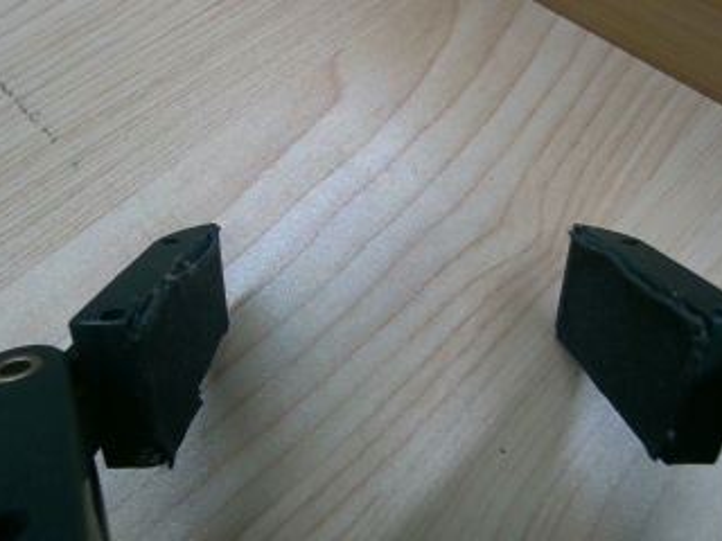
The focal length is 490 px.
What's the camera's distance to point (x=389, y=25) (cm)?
14.2 cm.
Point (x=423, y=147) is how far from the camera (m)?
0.123 m.
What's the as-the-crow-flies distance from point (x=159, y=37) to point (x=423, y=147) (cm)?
8.3 cm.
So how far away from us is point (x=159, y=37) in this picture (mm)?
139 mm.
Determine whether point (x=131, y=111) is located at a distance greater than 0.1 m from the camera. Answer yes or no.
Yes.
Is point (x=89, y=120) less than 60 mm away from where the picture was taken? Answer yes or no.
No.
